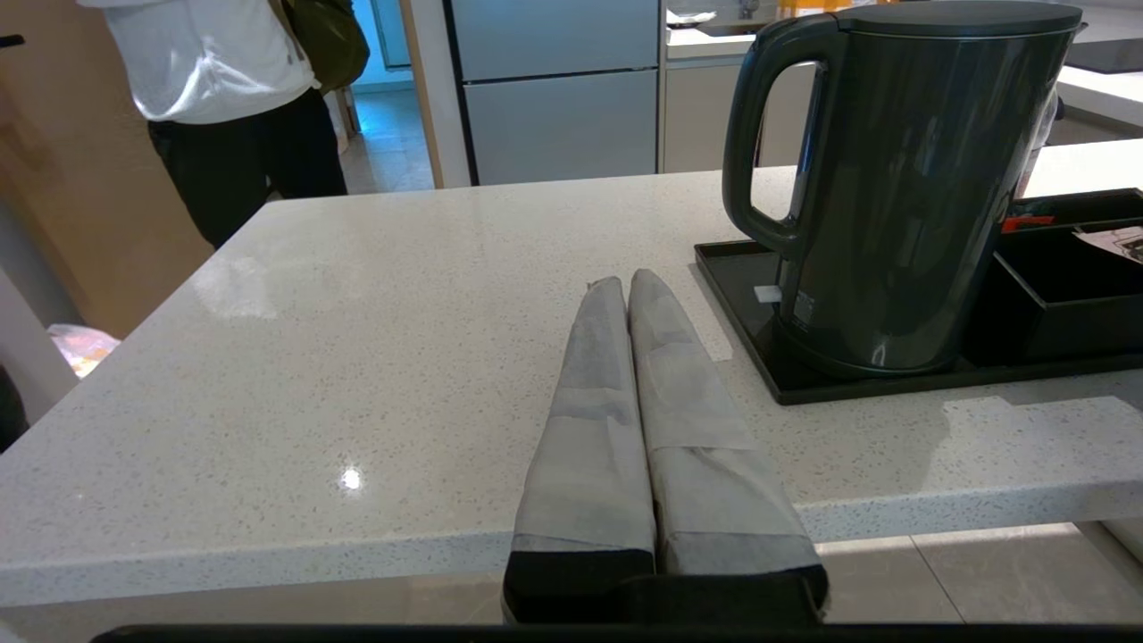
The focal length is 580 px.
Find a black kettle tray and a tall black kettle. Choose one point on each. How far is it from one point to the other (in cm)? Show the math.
Black kettle tray: at (741, 313), depth ~ 52.0 cm
Tall black kettle: at (901, 178), depth ~ 35.8 cm
Offset across the image ~ 9.6 cm
Depth offset = 52.0 - 35.8 = 16.2 cm
Straight-line distance = sqrt(offset across the image**2 + depth offset**2) = sqrt(9.6**2 + 16.2**2) = 18.8 cm
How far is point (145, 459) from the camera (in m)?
0.415
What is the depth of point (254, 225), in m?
0.770
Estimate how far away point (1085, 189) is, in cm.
71.1
